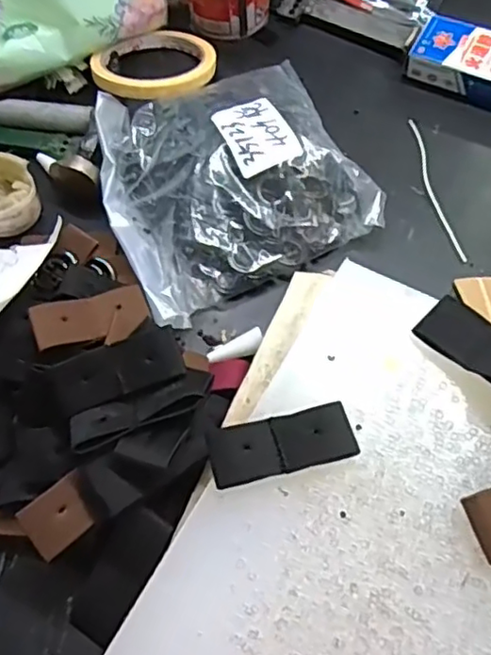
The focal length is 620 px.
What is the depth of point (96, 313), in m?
0.33
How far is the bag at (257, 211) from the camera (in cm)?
40.0
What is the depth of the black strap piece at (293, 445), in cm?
27.2
